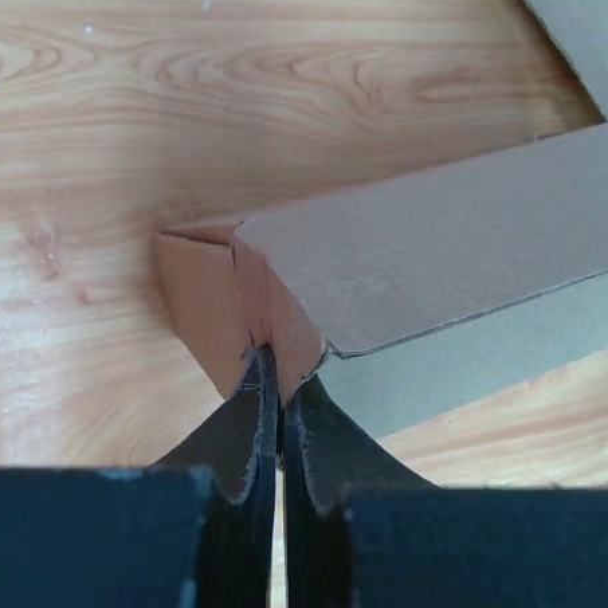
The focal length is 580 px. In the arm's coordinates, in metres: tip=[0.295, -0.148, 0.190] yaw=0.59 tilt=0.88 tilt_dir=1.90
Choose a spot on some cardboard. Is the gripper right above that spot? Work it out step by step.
Cardboard: pixel (432, 282)
Spot straight below the gripper: (183, 305)
Offset right in the picture: about 0.025 m
Offset up in the picture: about 0.021 m
Picture right, in the arm's axes = (cos(yaw), sin(yaw)) = (cos(0.59), sin(0.59)) = (0.831, 0.556)
Picture up, in the arm's axes = (-sin(yaw), cos(yaw)) = (-0.556, 0.831)
Move = offset right * picture right + offset up * picture up = 0.025 * (0.831, 0.556) + 0.021 * (-0.556, 0.831) = (0.009, 0.031) m
Target = tip + move = (0.295, -0.148) + (0.009, 0.031) = (0.304, -0.117) m
Distance to move = sqrt(0.009^2 + 0.031^2) = 0.032 m
Lined up (within 0.02 m)? 0.032 >= 0.02, so no
